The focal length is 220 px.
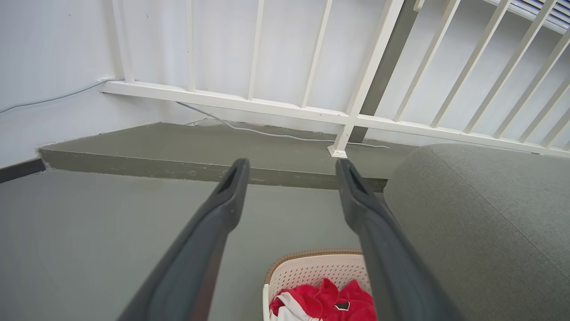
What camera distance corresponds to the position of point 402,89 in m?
1.004

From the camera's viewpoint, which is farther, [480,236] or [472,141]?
[472,141]

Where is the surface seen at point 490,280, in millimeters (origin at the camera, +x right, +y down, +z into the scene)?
(370, 229, 367)

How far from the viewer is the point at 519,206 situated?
39.0cm

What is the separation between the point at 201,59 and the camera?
86.5cm

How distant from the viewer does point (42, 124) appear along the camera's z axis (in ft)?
1.907

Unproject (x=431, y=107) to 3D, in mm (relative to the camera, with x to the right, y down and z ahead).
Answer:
(706, -220, 1028)

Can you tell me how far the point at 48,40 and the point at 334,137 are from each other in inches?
40.02

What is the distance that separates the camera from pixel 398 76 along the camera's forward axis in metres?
0.966

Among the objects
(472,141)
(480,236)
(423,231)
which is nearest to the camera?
(480,236)

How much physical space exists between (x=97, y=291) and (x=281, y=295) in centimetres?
38.2

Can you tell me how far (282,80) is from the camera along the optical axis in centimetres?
96.3

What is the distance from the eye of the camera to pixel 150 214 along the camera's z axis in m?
0.595

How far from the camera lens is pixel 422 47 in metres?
0.903

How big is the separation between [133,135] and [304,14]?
77.8cm

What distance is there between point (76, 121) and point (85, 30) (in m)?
0.274

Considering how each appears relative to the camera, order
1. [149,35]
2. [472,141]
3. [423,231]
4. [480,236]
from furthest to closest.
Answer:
[472,141], [149,35], [423,231], [480,236]

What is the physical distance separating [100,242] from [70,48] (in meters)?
0.514

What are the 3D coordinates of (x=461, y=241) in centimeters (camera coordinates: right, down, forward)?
(36.2, 18.1, 42.9)

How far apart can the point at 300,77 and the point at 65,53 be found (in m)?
0.785

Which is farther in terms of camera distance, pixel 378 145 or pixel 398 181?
pixel 378 145

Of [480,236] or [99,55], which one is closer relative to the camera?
[480,236]

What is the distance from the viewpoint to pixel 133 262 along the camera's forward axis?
1.589 ft
